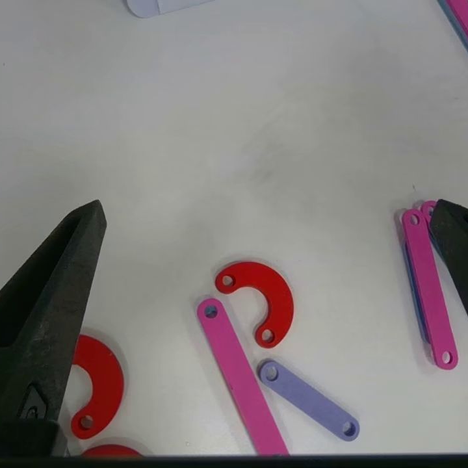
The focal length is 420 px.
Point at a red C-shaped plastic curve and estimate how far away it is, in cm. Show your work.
Location: (95, 358)
Endpoints: (96, 434), (99, 341)
Size in the image = sqrt((99 - 96)^2 + (434 - 341)^2) = 93 px
Real size ≈ 6.0 cm
Distance = focal length * real size / size in the image = 420 * 6.0 / 93 = 27.1 cm
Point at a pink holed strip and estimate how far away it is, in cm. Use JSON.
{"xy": [228, 351], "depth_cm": 30.0}
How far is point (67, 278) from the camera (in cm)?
9.5
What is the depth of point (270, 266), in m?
0.328
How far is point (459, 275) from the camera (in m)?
0.112
